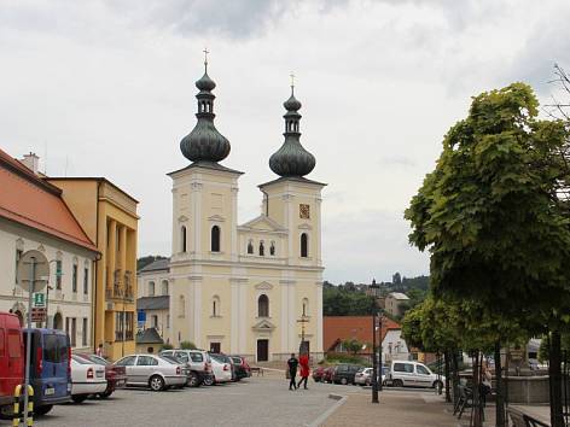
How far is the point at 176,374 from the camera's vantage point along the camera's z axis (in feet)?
108

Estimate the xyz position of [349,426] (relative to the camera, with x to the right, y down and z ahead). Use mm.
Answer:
(1463, 4827, 20461)

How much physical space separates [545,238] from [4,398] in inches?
450

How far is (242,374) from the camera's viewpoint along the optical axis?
1976 inches

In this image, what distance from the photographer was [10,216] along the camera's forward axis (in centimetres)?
3307

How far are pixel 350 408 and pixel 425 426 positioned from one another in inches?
231

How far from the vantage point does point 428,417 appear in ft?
79.7

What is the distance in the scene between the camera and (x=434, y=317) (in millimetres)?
27482

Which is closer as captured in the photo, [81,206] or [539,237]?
[539,237]

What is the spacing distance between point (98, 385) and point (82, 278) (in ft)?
68.3

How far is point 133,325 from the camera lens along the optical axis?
2214 inches

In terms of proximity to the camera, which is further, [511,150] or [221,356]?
[221,356]

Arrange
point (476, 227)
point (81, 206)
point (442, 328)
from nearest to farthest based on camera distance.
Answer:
1. point (476, 227)
2. point (442, 328)
3. point (81, 206)

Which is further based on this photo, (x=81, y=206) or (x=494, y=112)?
(x=81, y=206)

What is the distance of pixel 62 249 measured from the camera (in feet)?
134

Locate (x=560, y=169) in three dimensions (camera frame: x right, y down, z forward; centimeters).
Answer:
(317, -51, 1034)

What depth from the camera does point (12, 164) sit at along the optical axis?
39.0 meters

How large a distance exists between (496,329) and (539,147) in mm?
7377

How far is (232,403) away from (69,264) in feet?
56.5

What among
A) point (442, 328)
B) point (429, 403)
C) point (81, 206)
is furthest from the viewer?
point (81, 206)

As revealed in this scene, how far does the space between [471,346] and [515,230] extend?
14.2 m

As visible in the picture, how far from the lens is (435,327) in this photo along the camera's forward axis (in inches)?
1100

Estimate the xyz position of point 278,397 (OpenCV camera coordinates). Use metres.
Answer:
(-0.24, 6.66, 32.73)
